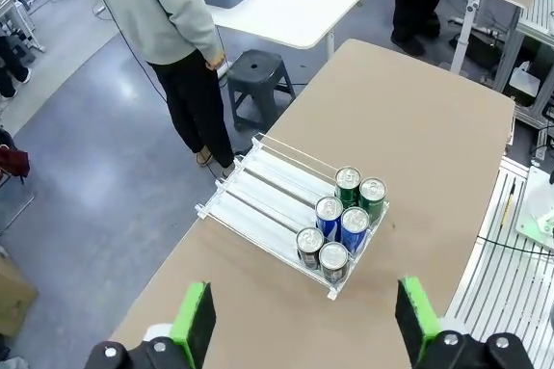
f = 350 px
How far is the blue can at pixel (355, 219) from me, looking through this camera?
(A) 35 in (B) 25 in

(B)

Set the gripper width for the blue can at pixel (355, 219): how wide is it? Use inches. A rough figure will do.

2 in

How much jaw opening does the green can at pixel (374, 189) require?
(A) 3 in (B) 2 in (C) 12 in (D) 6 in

(B)

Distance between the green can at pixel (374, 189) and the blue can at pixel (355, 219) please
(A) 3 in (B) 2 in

(A)

